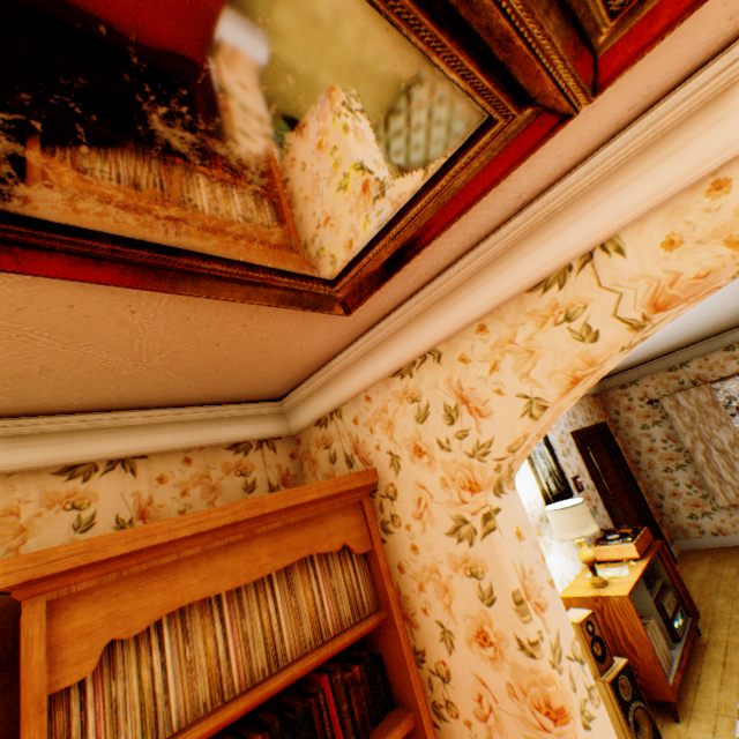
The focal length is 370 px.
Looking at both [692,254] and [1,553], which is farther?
[1,553]

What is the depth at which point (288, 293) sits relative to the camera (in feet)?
4.35

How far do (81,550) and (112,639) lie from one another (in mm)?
319

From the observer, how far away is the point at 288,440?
258cm

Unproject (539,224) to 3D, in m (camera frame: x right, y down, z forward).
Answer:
(0.60, -0.51, 1.29)

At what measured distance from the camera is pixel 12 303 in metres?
1.04

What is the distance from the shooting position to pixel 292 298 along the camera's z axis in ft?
4.41

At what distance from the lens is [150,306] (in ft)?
4.03

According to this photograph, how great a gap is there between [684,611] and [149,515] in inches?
215

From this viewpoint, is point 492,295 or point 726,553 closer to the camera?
point 492,295

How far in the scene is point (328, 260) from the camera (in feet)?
4.09

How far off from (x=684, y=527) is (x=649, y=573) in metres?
3.33

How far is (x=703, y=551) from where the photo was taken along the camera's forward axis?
613cm

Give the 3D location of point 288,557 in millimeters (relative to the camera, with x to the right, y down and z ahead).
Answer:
(-335, 771, 1519)

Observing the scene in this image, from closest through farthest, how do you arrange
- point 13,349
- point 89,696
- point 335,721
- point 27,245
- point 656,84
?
point 27,245 → point 656,84 → point 89,696 → point 13,349 → point 335,721

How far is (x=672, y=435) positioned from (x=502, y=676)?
7.04 meters

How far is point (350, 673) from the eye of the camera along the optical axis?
5.15 ft

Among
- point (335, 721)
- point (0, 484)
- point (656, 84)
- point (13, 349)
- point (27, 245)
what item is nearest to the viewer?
point (27, 245)

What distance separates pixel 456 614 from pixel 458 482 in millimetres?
592

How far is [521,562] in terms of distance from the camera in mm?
1518

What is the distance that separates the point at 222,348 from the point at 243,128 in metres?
1.04

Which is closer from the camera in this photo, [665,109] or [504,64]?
[504,64]

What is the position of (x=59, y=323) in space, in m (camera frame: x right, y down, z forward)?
(-0.99, -0.15, 1.18)
